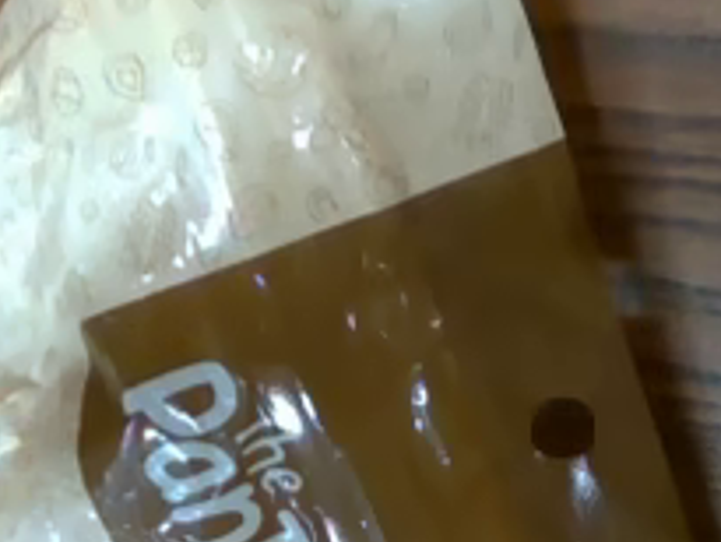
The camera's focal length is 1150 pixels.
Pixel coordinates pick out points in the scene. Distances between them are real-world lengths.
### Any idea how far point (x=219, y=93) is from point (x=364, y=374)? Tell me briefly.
The distance separating point (x=219, y=93) and point (x=364, y=374) is roughly 1.4 inches.

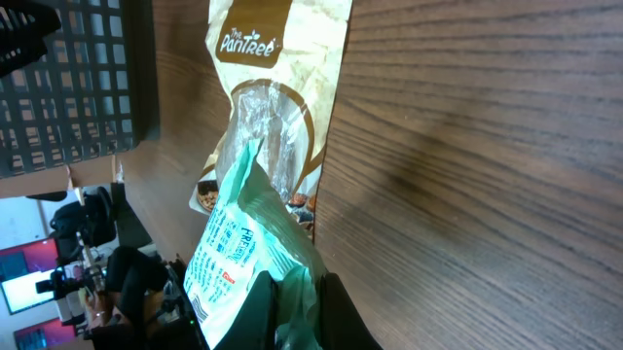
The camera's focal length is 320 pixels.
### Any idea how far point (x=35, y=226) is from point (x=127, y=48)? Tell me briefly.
The distance separating point (x=35, y=226) and point (x=127, y=48) is roughly 190.4 inches.

